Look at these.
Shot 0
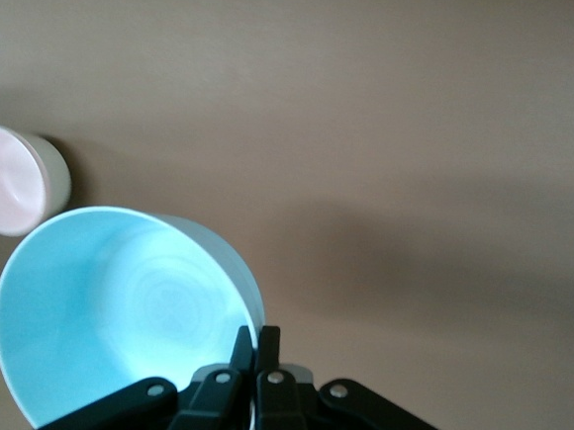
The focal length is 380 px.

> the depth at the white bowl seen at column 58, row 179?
0.428 metres
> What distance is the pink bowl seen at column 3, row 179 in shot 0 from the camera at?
0.441 metres
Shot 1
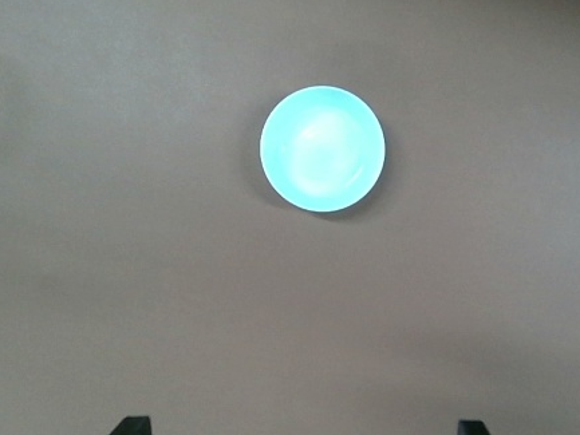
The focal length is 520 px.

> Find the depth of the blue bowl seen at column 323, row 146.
0.535 metres
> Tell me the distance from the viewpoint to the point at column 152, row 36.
0.555 metres
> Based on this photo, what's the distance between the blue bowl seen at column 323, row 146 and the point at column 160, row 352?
0.281 metres
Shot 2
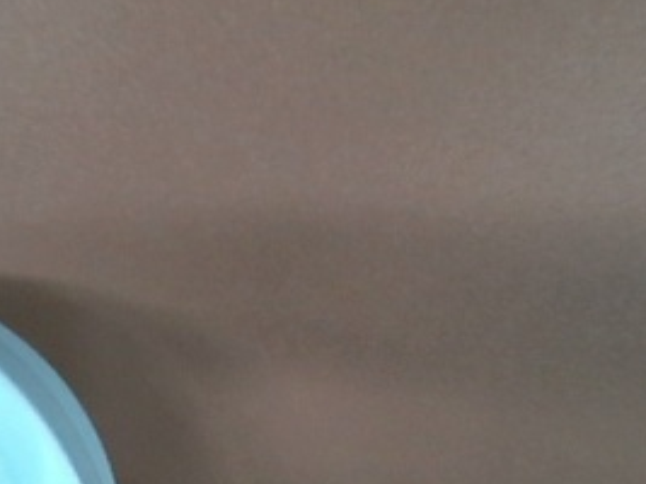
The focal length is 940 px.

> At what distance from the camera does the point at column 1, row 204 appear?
0.177 metres
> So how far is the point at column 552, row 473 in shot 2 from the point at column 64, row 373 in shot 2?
0.101 metres
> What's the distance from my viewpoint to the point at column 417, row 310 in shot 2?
0.191 metres
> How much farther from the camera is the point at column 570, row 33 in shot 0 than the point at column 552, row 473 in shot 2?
0.118 metres
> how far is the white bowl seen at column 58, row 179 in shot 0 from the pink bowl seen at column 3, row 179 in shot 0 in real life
0.074 metres
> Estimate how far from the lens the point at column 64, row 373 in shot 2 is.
0.182 metres
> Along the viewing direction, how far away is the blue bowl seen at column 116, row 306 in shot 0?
0.196 metres
